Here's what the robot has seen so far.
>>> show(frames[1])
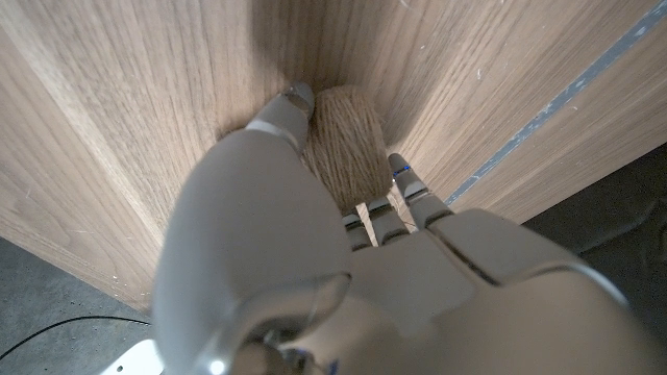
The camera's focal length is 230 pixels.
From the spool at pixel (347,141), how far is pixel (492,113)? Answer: 0.161 meters
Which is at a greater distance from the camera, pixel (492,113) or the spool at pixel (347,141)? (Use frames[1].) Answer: pixel (492,113)
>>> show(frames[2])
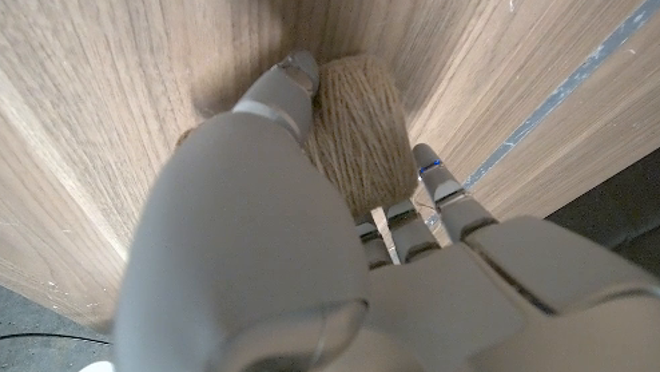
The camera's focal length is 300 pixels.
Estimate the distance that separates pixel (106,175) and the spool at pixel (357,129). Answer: 0.182 meters
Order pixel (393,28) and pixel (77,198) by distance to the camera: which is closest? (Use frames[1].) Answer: pixel (393,28)
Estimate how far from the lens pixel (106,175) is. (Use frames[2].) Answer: 0.204 meters
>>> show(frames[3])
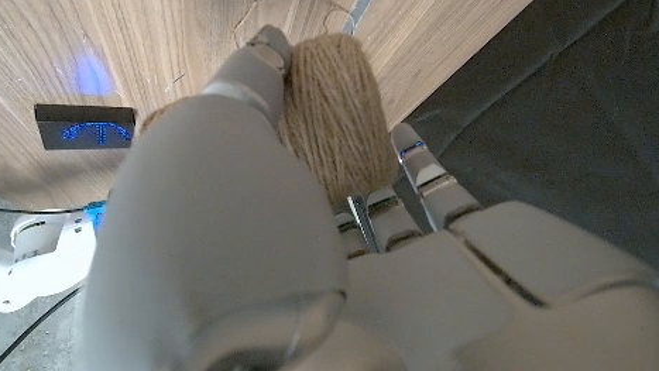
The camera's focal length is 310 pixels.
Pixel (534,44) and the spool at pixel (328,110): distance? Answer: 0.450 meters
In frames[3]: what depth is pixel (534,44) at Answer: 0.439 meters
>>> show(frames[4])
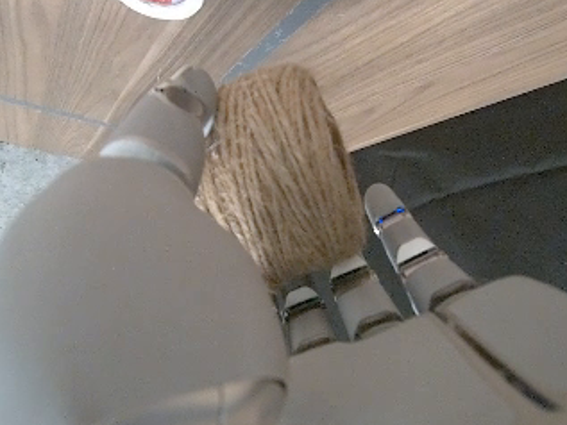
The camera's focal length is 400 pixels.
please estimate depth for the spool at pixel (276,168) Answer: 0.119 meters
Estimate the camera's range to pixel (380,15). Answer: 0.339 meters
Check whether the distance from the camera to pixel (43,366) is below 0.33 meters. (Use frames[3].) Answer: no
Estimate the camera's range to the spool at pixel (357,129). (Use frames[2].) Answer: 0.121 meters
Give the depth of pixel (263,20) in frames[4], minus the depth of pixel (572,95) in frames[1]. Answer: 0.147 meters
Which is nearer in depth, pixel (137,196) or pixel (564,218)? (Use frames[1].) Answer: pixel (137,196)
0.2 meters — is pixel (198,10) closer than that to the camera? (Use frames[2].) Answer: yes
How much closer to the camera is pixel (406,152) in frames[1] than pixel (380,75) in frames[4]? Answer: 0.207 meters
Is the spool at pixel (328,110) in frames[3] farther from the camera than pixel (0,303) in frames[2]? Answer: no
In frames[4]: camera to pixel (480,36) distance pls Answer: 0.361 meters
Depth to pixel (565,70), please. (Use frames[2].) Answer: 0.218 meters
